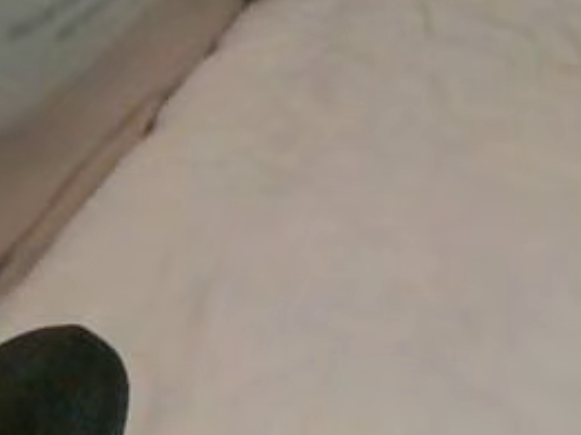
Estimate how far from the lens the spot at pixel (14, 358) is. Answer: 0.091 metres
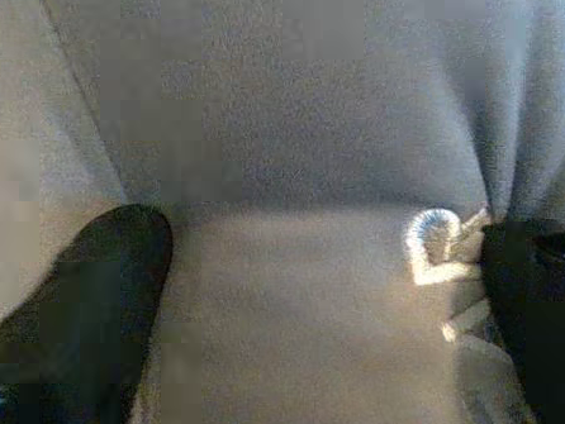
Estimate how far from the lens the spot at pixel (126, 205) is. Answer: 0.103 metres
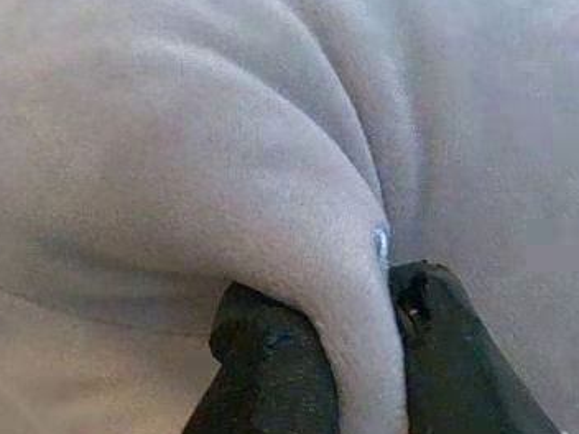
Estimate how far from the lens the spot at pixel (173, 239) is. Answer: 0.087 metres
